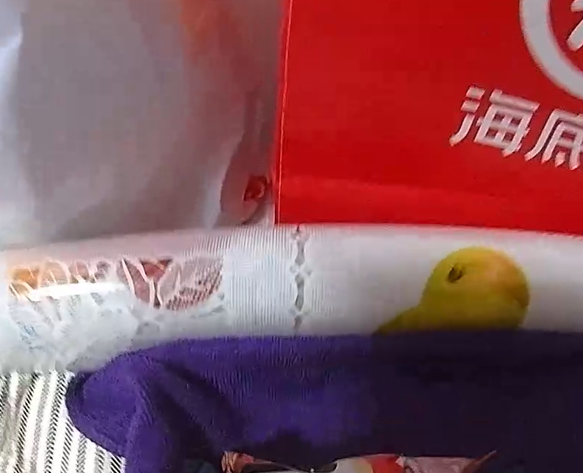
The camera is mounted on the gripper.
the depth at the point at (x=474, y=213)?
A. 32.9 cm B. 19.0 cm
B
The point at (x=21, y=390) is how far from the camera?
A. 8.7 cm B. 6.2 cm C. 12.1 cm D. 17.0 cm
D
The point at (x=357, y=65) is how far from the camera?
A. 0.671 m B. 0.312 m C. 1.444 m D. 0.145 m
D
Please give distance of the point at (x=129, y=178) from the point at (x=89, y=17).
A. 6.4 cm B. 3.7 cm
A
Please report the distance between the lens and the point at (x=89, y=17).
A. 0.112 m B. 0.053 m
A
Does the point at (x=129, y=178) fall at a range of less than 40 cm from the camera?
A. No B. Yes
B
